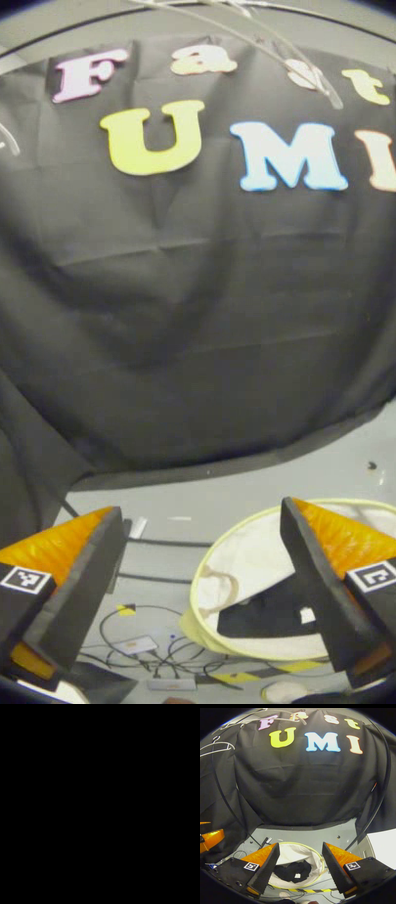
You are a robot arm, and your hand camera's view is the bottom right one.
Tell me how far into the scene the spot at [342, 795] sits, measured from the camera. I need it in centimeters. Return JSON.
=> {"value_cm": 89.6}
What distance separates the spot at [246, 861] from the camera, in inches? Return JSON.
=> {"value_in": 2.7}
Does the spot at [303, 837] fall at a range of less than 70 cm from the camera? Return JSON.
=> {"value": false}
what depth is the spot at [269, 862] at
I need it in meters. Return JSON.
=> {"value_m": 0.083}
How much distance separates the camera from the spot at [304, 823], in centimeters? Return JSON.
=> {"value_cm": 114.3}
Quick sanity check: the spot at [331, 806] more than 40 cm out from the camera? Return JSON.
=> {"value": true}
